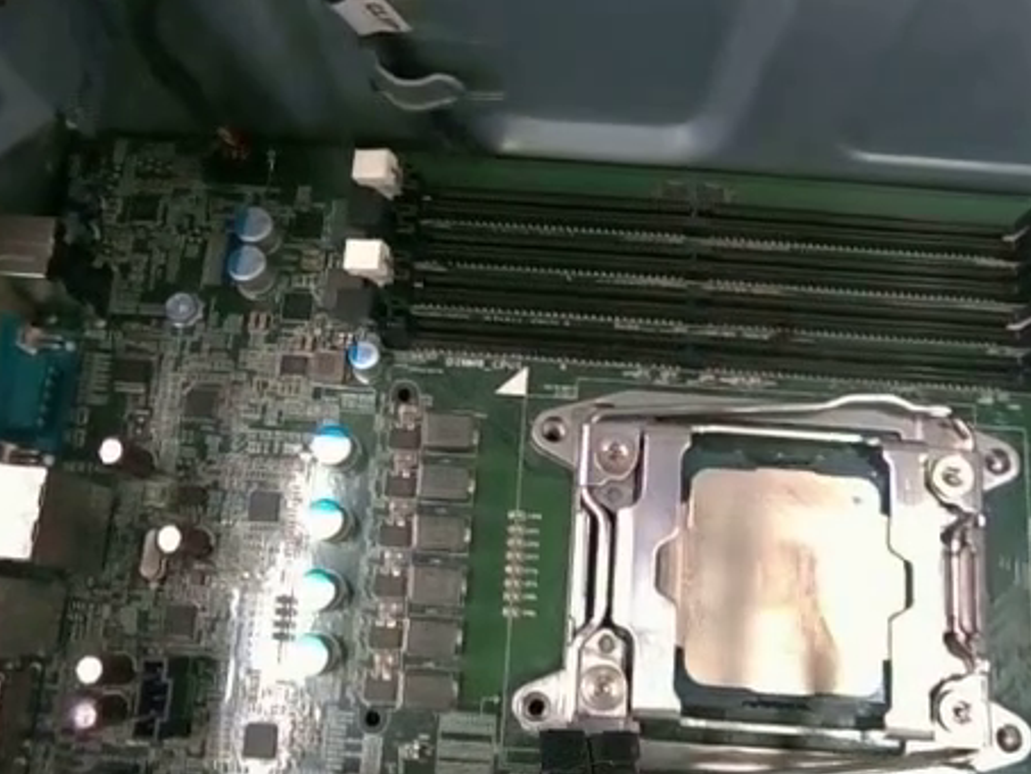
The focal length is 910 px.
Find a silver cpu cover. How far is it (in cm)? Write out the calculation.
Location: (779, 556)
Opposite edges: (771, 771), (778, 406)
Size in the image = √((778 − 771)² + (771 − 406)²) = 365 px
True size ≈ 7.3 cm
Distance from the camera = focal length × true size ÷ size in the image = 910 × 7.3 ÷ 365 = 18.2 cm
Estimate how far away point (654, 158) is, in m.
0.204
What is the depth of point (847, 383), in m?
0.193
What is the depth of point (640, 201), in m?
0.199
